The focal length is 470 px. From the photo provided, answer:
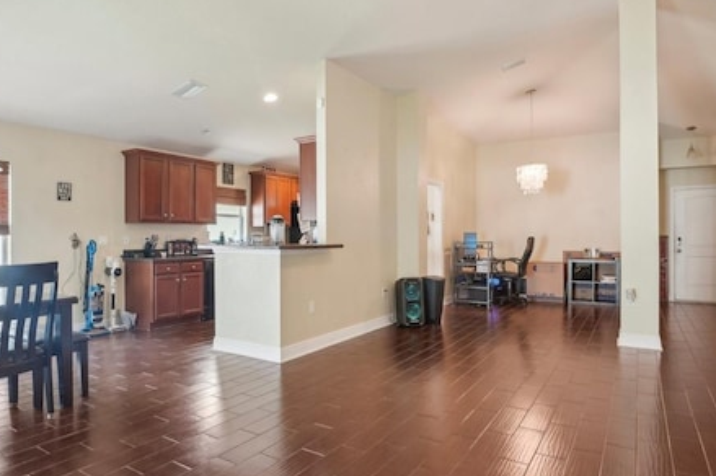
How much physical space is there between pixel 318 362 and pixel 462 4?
3360 mm

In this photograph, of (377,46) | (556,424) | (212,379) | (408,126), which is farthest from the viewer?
(408,126)

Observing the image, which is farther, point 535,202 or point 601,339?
point 535,202

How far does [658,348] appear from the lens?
15.5 ft

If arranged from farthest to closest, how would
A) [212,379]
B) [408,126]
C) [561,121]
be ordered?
[561,121] → [408,126] → [212,379]

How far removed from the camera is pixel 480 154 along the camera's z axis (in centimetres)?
950

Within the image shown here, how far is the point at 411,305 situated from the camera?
5.90 m

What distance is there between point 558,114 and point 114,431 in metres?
7.56

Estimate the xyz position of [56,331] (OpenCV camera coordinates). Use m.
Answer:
(-2.10, 0.65, 3.07)

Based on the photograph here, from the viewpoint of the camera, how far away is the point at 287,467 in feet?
7.48

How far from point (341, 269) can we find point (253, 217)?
11.8 ft

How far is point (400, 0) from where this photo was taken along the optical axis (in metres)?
3.85

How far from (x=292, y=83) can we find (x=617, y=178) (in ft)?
20.2

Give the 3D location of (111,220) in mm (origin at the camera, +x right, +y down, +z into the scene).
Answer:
(-3385, -236, 6121)

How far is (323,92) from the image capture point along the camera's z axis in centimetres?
482

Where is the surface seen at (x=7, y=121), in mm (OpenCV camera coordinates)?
(-4058, -1350, 5040)

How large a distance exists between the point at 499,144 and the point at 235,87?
588cm

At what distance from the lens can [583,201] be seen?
8.77m

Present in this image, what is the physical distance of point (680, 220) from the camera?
8.41 meters

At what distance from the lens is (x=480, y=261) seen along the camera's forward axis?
7.71 metres

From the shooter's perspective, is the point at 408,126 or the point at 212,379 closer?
the point at 212,379

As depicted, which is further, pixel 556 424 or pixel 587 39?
pixel 587 39

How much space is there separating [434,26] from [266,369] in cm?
346
